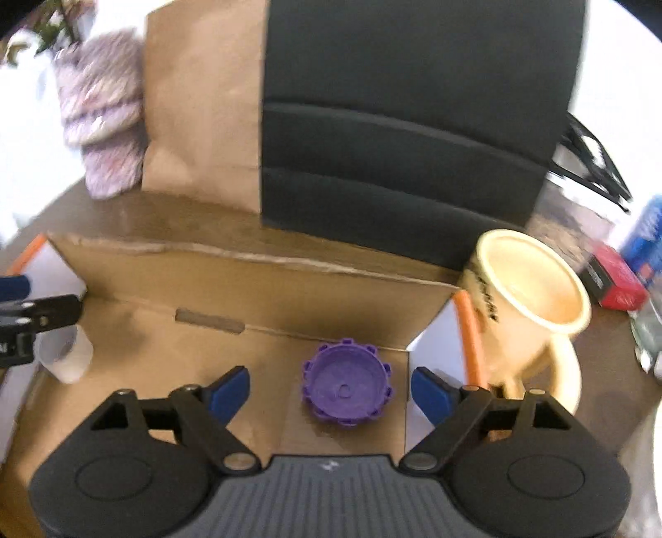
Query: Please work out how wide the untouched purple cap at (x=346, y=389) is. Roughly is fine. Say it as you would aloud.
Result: five centimetres
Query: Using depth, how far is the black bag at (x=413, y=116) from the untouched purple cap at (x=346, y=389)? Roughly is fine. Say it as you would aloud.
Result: twenty centimetres
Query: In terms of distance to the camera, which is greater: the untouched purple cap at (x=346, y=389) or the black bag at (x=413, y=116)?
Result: the black bag
